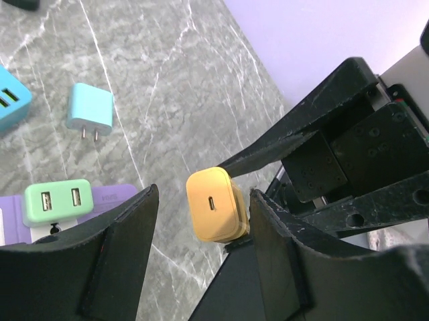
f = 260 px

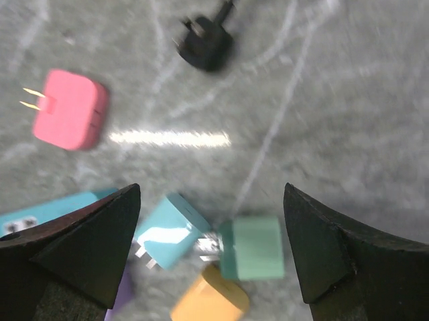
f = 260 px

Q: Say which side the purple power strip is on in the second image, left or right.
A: Left.
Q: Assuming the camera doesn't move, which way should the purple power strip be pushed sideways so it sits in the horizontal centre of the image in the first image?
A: Right.
